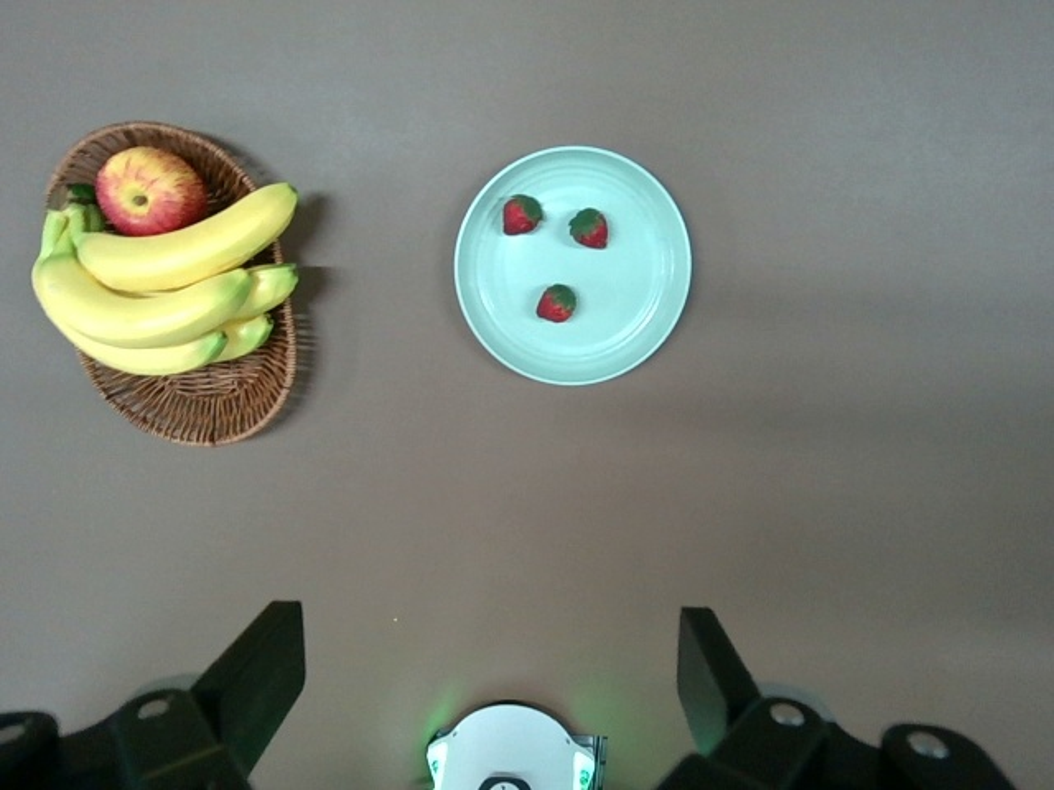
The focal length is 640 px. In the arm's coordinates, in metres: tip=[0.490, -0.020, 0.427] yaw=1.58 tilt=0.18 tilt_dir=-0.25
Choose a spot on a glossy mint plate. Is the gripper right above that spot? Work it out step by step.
Glossy mint plate: pixel (651, 321)
Spot straight below the gripper: (541, 348)
Error right in the picture ≈ 0.097 m
Error up in the picture ≈ 0.024 m
Picture right, in the arm's axes = (cos(yaw), sin(yaw)) = (cos(1.58), sin(1.58)) = (-0.009, 1.000)
Picture up, in the arm's axes = (-sin(yaw), cos(yaw)) = (-1.000, -0.009)
Move = error right × picture right + error up × picture up = 0.097 × (-0.009, 1.000) + 0.024 × (-1.000, -0.009) = (-0.025, 0.097) m
Target = tip + move = (0.490, -0.020) + (-0.025, 0.097) = (0.465, 0.077) m
Distance to move = √((-0.025)² + 0.097²) = 0.100 m
Lined up (within 0.02 m)? 0.100 ≥ 0.02, so no
